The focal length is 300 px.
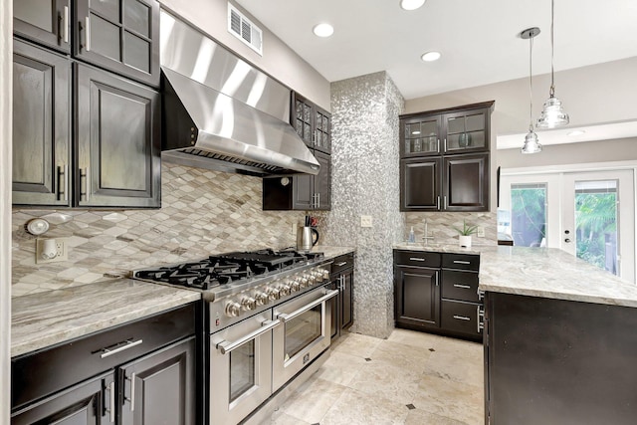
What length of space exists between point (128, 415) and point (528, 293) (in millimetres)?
1885

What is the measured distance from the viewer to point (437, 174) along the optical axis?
3604 mm

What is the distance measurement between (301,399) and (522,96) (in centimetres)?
387

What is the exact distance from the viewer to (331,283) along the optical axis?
2.83 meters

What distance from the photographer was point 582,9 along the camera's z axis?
2270 mm

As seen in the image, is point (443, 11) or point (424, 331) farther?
point (424, 331)

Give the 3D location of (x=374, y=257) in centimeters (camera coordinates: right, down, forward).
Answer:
(62, 49, 330)

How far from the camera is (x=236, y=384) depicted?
171 cm

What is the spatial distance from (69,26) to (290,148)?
4.51 feet

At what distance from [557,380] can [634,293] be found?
0.54 meters

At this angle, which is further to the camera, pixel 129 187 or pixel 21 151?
pixel 129 187

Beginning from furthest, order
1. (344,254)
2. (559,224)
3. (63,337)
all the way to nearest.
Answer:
1. (559,224)
2. (344,254)
3. (63,337)

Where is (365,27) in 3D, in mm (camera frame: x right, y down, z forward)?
(396, -1553, 2512)

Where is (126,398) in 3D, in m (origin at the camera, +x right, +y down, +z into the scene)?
(-0.77, 0.75, 1.21)

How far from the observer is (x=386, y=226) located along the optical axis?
3.30 m

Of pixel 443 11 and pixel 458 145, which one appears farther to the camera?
pixel 458 145

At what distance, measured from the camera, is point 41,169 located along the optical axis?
3.81ft

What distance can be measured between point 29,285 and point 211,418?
108 cm

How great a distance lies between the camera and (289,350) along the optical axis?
2127 millimetres

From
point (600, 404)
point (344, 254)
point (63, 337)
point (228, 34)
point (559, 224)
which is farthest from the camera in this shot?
point (559, 224)

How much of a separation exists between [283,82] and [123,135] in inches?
66.2

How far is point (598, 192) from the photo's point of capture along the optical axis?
15.2 ft

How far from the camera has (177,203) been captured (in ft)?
6.89
